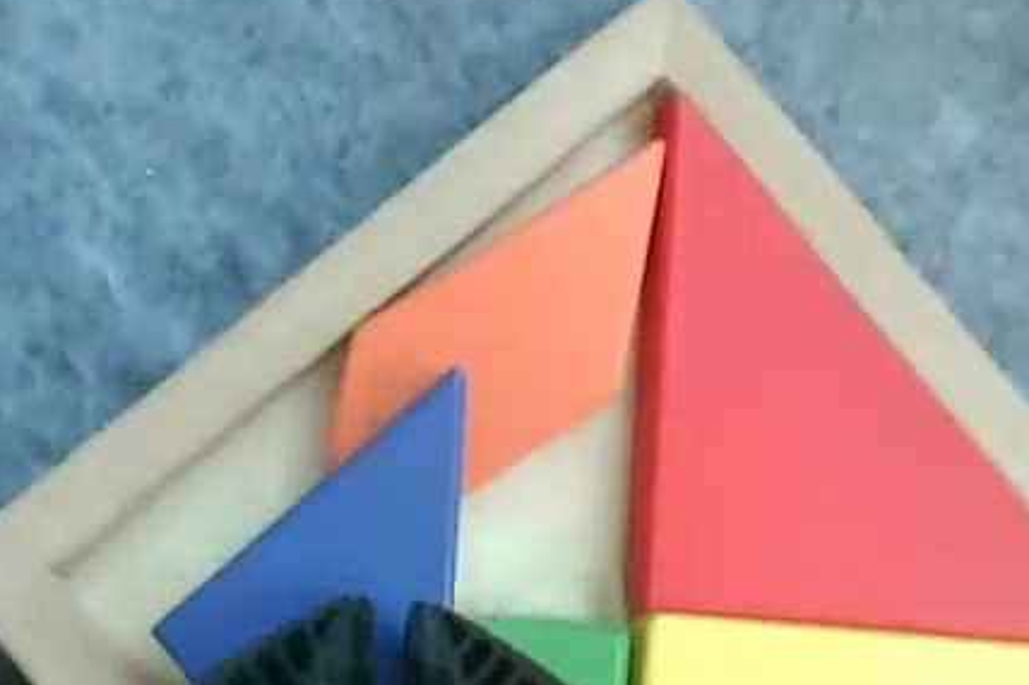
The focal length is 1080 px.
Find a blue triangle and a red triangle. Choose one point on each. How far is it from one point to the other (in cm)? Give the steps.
Blue triangle: at (376, 534), depth: about 12.5 cm
Red triangle: at (809, 486), depth: about 14.3 cm
Difference in the image plane: about 5.6 cm
Depth difference = 14.3 - 12.5 = 1.8 cm
Straight-line distance = sqrt(difference in the image plane^2 + depth difference^2) = sqrt(5.6^2 + 1.8^2) = 5.9 cm
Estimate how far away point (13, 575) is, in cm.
13.0
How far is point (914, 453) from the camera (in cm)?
14.4
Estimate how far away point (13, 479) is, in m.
0.15
